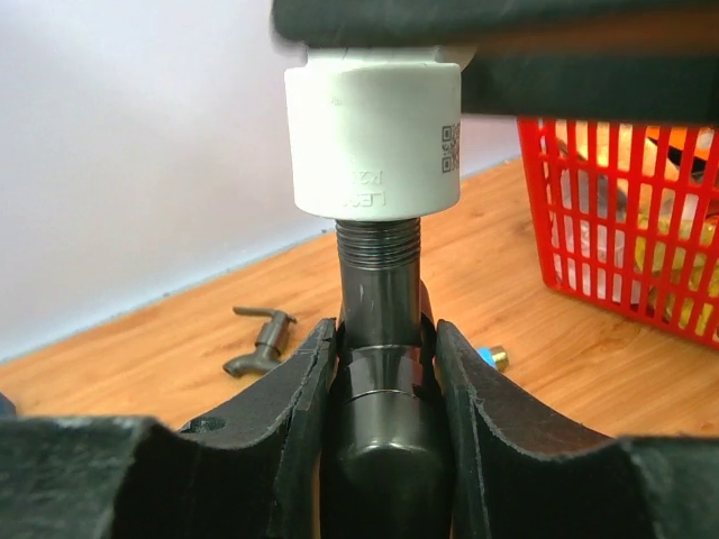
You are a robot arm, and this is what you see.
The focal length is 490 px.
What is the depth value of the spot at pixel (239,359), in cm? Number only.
49.2

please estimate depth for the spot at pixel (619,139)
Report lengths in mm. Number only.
325

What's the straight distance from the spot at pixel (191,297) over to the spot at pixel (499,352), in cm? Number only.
39.3

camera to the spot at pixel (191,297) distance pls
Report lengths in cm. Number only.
62.5

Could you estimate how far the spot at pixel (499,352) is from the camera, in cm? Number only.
42.1

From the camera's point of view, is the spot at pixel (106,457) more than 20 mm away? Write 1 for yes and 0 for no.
1

